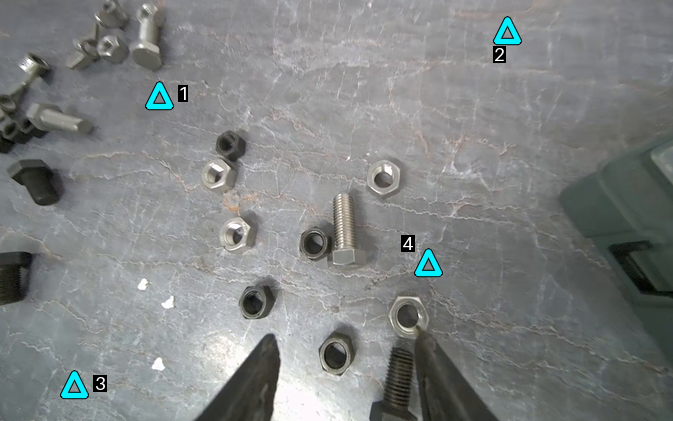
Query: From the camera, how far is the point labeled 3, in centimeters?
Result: 20.5 cm
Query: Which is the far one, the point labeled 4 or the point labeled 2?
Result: the point labeled 2
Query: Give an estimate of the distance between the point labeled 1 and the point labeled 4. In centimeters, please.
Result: 29.3 cm
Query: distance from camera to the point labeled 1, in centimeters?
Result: 25.7 cm
